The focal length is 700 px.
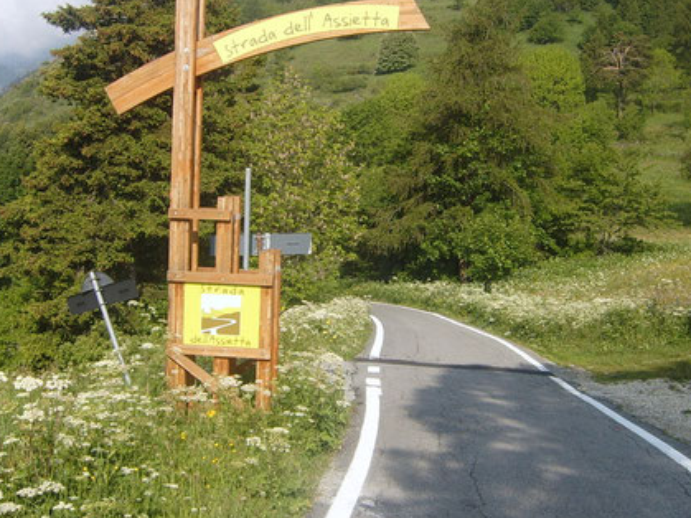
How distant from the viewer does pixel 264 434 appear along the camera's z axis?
5.96 metres

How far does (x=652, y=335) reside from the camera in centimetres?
1679

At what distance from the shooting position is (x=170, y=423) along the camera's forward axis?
6114 mm

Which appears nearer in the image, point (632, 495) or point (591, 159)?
point (632, 495)

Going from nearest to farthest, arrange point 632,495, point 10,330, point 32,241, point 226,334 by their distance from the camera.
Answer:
point 632,495, point 226,334, point 32,241, point 10,330

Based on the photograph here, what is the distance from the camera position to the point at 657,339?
16.7 meters

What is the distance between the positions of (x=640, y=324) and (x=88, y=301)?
1326 centimetres

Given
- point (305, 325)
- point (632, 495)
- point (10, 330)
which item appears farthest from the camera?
point (10, 330)

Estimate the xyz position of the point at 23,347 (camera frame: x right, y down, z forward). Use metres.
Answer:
(-12.10, 3.32, 25.69)

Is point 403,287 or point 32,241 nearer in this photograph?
point 32,241

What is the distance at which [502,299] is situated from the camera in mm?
24131

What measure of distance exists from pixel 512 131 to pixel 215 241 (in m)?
31.9

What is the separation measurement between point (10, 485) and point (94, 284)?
5.19 m

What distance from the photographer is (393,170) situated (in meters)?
40.1

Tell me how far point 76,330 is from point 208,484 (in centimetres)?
2290

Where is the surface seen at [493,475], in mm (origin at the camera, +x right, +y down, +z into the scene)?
(1249, 1831, 6017)

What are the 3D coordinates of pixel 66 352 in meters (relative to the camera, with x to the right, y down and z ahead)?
(-9.48, 3.17, 23.29)

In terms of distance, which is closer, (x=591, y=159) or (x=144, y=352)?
(x=144, y=352)

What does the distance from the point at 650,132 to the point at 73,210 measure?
213 feet

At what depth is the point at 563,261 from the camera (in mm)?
38009

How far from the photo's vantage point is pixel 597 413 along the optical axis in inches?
354

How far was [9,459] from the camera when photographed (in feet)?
14.9

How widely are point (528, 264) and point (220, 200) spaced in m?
31.7
